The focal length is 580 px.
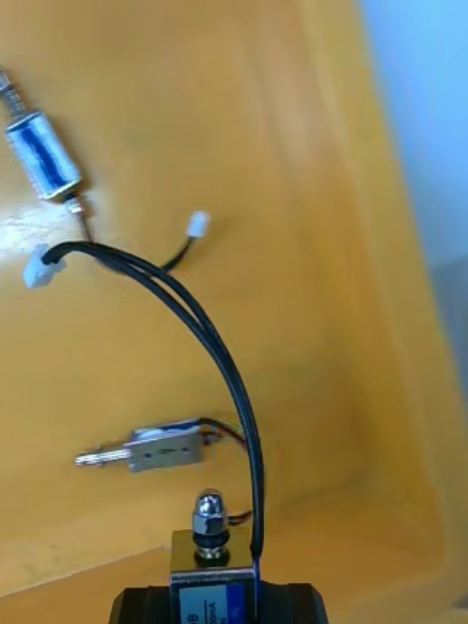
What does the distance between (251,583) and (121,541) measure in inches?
6.94

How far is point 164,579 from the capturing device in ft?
0.764

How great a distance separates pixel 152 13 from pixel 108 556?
0.226m

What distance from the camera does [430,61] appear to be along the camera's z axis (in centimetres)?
23.0

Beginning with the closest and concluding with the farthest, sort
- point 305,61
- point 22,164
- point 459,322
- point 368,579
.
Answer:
point 305,61
point 368,579
point 22,164
point 459,322

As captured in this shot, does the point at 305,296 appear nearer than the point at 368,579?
No

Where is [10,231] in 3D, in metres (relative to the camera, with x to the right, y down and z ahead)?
(-0.089, -0.032, 0.227)

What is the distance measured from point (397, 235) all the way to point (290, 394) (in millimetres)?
97

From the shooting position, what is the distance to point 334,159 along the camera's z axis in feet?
0.578

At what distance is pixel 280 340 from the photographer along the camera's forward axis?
0.794ft

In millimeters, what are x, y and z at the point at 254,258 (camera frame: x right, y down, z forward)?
(8, -22, 236)

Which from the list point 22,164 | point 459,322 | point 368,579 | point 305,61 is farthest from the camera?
point 459,322

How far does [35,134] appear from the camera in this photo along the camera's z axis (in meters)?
0.209

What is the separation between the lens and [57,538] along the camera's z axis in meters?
0.248

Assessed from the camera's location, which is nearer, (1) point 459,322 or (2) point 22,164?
(2) point 22,164

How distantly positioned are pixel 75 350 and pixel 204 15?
0.141m

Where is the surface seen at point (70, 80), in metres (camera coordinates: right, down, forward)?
(-0.062, -0.088, 0.220)

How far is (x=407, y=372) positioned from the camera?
0.588 feet

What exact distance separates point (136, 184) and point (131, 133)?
19mm

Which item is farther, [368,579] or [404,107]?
[404,107]

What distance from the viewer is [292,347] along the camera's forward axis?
0.243 m

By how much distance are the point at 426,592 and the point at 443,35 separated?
0.682 feet

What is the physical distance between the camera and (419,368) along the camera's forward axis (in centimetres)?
17.9
